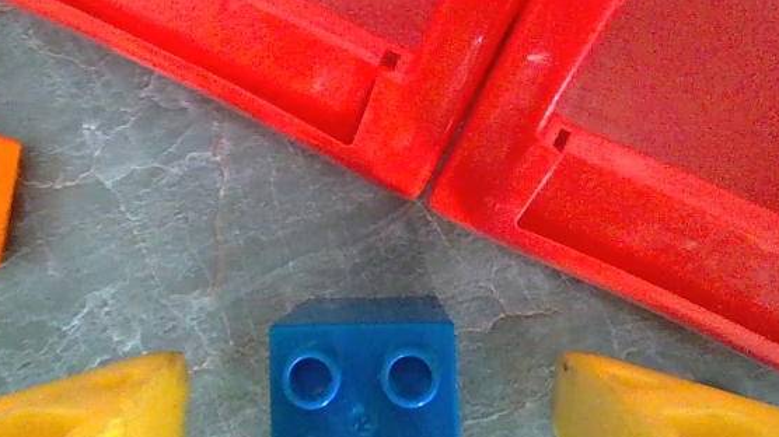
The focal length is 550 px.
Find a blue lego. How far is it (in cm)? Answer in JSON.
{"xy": [366, 415], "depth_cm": 8.9}
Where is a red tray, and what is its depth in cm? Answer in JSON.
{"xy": [649, 170], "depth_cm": 8.5}
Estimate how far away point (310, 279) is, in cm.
13.1
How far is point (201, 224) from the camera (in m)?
0.134
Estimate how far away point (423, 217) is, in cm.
13.1
